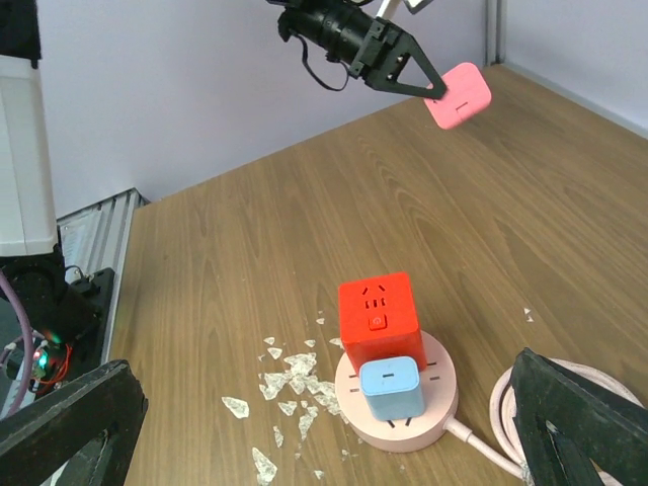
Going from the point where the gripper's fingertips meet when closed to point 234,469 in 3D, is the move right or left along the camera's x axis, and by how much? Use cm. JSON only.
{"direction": "left", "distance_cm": 8.0}

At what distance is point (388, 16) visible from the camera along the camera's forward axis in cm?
43.0

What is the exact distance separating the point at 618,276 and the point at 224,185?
0.56 metres

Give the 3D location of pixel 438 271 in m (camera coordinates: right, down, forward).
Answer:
(0.122, 0.029, 0.425)

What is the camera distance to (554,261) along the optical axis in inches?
15.55

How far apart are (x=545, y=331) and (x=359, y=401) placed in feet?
0.58

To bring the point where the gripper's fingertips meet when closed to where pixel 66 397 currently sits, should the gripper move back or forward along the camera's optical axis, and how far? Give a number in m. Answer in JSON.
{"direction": "back", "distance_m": 0.025}

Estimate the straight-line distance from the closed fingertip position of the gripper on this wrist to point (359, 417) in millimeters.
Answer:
242

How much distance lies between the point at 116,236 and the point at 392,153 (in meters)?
0.47

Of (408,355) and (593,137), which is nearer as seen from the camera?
(408,355)

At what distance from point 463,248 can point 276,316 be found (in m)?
0.22

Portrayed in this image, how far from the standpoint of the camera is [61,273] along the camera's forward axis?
1.471ft

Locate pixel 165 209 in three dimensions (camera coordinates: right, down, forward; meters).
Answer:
(-0.272, -0.060, 0.671)

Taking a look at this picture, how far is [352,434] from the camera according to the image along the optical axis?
33.4 centimetres

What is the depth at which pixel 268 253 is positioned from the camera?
521 millimetres

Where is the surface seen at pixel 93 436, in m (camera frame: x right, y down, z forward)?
(-0.045, 0.038, 0.077)

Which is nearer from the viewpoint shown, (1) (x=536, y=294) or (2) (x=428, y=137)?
(1) (x=536, y=294)

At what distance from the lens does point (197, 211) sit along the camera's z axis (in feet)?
2.09

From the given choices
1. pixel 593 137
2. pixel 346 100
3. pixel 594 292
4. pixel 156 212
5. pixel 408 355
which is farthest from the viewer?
pixel 346 100

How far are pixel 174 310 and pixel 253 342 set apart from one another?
0.433 ft

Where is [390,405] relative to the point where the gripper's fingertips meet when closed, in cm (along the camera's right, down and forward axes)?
(4.7, 8.4, 19.2)

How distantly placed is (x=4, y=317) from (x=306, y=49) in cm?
58.7

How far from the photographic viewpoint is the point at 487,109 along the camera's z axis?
61.1 centimetres

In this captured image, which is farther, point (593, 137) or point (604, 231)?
point (593, 137)

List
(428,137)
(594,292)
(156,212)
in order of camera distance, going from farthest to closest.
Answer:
(156,212), (428,137), (594,292)

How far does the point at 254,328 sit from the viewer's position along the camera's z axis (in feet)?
1.45

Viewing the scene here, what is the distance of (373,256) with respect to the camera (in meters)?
0.47
